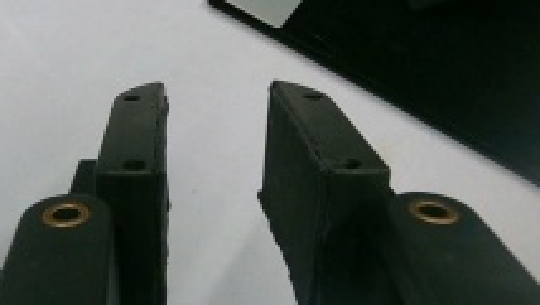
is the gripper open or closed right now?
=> it's open.
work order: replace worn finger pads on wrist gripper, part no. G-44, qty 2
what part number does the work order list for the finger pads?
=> the part number listed is G-44.
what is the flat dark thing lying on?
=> it's lying on a plain whitish surface.
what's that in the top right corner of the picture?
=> it's a flat, dark thing with a straight edge and a pale patch on it, only partly in view.
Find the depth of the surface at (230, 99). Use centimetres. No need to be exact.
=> 18 centimetres
